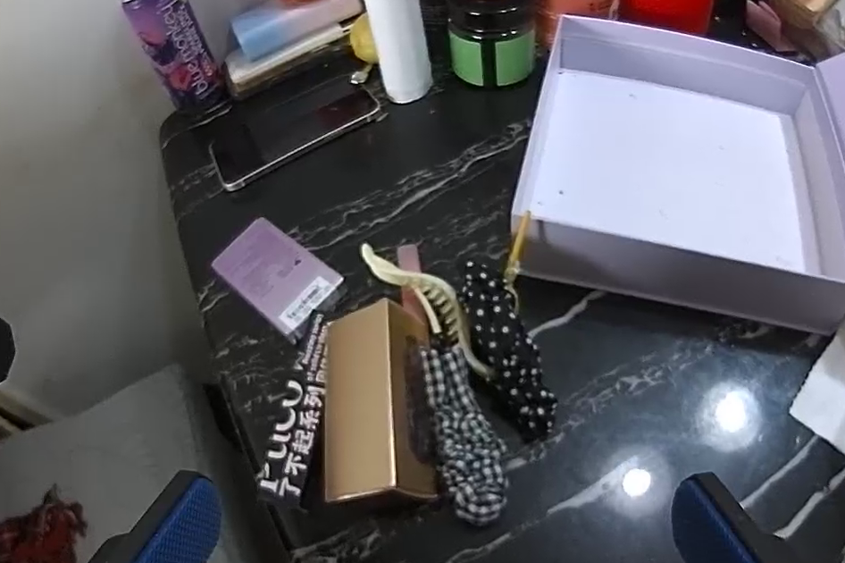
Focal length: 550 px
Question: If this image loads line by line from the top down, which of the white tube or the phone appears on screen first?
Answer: the white tube

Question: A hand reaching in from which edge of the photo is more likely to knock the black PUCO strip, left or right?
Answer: left

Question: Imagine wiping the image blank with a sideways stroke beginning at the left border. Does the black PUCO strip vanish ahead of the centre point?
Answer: yes

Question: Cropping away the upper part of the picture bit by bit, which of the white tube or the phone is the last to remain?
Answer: the phone

